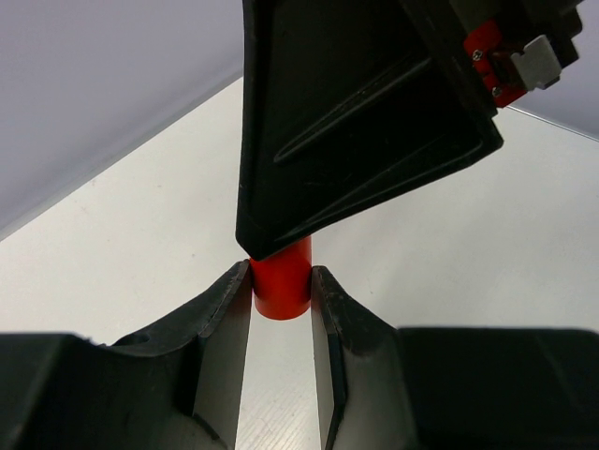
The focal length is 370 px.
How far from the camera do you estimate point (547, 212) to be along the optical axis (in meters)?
0.446

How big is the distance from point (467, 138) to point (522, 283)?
0.386m

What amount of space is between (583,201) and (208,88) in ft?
1.947

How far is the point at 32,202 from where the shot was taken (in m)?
0.513

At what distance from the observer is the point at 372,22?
8.0cm

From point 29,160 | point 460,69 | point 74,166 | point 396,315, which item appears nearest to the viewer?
point 460,69

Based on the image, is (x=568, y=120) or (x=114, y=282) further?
(x=568, y=120)

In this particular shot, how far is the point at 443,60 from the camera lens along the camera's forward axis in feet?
0.237

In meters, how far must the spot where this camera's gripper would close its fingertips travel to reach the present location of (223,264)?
0.292

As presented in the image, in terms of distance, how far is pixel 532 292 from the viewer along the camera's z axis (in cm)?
39.0

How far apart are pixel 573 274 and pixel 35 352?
1.620ft

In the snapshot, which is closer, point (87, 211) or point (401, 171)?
point (401, 171)

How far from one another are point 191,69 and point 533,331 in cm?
67.3

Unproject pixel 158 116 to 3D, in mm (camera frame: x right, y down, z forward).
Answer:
(-226, -188, 600)

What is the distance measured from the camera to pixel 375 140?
0.092m

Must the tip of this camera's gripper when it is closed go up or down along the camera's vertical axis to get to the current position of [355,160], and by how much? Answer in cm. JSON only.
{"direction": "up", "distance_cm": 3.5}

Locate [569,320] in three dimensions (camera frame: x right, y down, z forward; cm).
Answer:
(28.1, 9.2, 37.0)

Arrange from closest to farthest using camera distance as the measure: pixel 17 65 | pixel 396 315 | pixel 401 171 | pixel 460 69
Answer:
1. pixel 460 69
2. pixel 401 171
3. pixel 396 315
4. pixel 17 65

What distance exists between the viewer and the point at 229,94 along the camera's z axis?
2.030 ft

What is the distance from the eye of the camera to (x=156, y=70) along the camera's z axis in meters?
0.565

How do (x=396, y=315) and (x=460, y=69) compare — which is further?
(x=396, y=315)

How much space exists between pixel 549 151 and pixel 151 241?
1.808 feet

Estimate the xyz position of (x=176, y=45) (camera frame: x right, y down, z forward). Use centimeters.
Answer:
(-18.6, -28.9, 56.8)

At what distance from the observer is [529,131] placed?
52.8 cm

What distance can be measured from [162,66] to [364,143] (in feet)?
1.887

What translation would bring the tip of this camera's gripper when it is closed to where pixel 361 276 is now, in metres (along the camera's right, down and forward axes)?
(0.080, 0.034, 0.262)

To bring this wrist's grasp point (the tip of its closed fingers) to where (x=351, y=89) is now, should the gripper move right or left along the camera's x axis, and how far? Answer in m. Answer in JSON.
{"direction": "right", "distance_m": 0.019}
